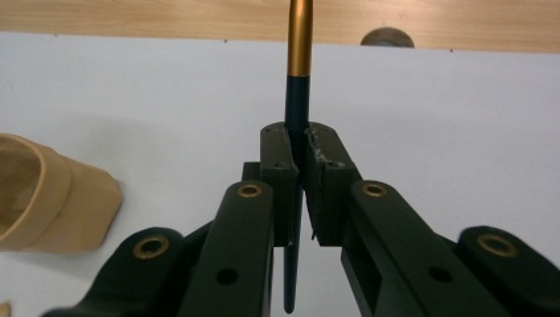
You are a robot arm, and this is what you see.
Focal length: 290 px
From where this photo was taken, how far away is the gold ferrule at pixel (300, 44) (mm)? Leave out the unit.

91

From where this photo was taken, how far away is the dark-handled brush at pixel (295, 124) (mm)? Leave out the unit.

103

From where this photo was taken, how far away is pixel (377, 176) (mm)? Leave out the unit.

205

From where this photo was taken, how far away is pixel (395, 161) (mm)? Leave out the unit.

207

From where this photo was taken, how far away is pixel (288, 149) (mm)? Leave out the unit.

92

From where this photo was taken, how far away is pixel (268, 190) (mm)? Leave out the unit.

76

